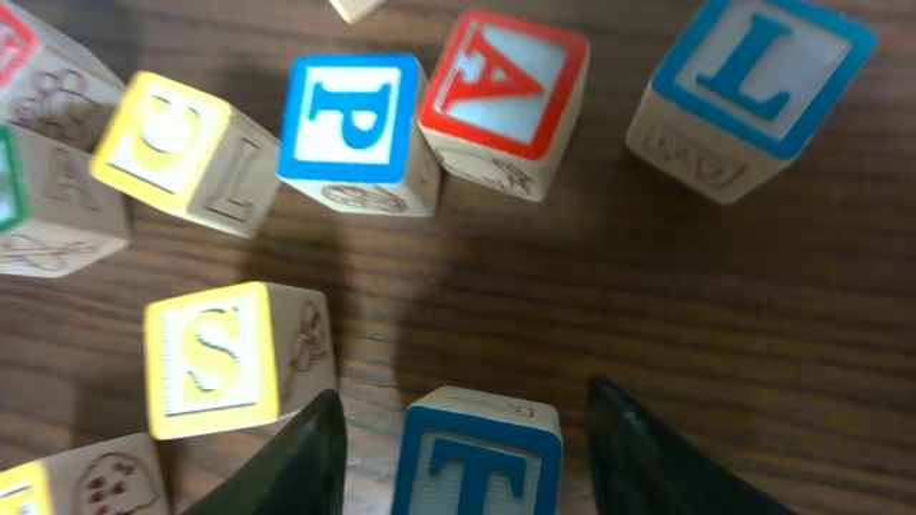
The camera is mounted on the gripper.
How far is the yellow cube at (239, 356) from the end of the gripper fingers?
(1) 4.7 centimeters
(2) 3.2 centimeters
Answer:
1
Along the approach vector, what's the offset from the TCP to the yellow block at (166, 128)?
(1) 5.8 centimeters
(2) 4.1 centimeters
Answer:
2
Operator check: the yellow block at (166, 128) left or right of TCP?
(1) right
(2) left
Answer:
2
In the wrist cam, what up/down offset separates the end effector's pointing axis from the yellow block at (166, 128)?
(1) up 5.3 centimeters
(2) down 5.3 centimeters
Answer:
1
